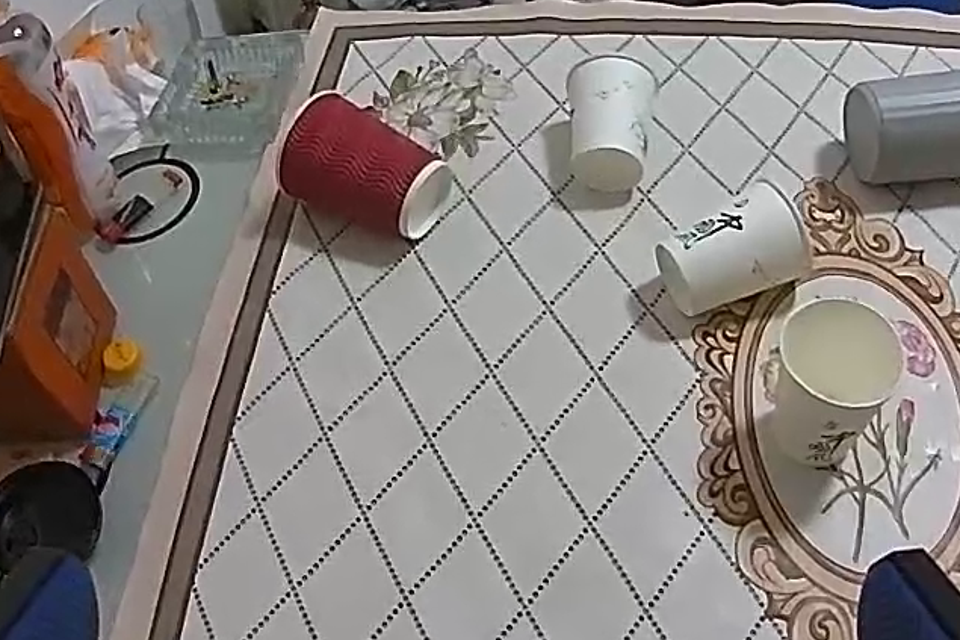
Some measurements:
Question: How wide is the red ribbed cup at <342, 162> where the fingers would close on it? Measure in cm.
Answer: Around 7 cm, I'd say.

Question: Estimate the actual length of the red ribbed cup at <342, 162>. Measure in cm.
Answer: 13 cm end to end.

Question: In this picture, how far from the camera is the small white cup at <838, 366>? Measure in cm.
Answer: It's about 48 cm away.

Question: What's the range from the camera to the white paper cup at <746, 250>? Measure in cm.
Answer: Roughly 58 cm from the viewpoint.

